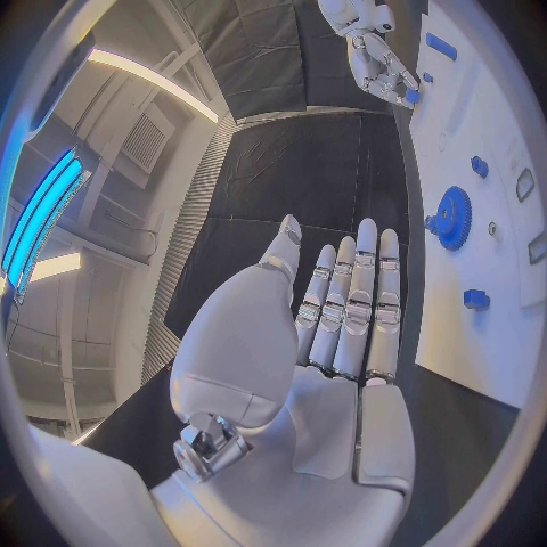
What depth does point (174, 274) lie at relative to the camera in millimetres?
1103

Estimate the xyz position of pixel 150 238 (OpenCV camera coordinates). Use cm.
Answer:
(-132.5, -30.9, 130.1)

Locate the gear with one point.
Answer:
(455,218)

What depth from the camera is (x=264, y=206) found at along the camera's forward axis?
0.869m

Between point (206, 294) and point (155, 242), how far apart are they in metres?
0.988

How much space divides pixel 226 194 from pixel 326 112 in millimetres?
912

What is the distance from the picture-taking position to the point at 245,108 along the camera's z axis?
105.9cm

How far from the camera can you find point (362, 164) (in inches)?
26.93

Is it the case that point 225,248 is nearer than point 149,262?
Yes

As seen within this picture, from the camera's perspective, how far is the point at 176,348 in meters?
0.946

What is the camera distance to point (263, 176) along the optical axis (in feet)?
3.045

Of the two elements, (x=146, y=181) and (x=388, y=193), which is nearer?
(x=388, y=193)

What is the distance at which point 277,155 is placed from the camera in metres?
0.926

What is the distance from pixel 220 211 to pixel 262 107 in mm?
840

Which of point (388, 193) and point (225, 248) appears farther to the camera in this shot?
point (225, 248)

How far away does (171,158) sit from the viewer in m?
1.342

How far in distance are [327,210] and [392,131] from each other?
0.682m

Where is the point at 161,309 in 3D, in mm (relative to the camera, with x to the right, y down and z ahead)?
(-989, 237, 1099)
